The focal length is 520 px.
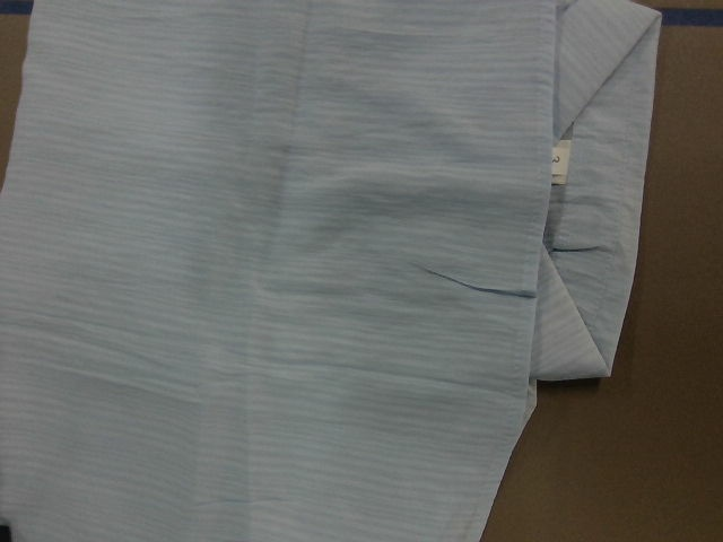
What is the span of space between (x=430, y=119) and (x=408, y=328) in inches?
4.77

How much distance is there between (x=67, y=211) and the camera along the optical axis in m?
0.330

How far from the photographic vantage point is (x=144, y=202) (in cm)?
32.4

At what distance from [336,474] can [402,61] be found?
24.1 cm

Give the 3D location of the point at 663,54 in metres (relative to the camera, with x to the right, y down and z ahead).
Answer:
(0.167, -0.119, 0.289)

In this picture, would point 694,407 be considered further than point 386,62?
No

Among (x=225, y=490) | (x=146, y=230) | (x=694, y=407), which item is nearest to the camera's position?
(x=694, y=407)

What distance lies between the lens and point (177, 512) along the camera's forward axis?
0.992ft

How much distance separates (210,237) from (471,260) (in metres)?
0.155

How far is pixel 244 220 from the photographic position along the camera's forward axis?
0.313 metres

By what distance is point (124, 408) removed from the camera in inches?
12.34

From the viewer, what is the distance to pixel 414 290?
29.5cm

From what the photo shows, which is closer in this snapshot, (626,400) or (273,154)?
(626,400)

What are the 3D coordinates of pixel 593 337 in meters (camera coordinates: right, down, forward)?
(0.123, 0.036, 0.278)

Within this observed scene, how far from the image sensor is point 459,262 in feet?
0.959

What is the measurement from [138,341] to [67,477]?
3.69 inches

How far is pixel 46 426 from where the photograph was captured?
0.323 metres

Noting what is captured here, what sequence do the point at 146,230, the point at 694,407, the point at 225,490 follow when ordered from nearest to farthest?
the point at 694,407 → the point at 225,490 → the point at 146,230

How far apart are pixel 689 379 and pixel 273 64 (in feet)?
0.952

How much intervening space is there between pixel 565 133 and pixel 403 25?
114mm

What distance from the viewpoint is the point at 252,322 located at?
0.306m

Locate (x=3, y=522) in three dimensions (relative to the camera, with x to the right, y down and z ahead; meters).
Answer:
(-0.223, 0.157, 0.322)

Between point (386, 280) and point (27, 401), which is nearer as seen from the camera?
point (386, 280)
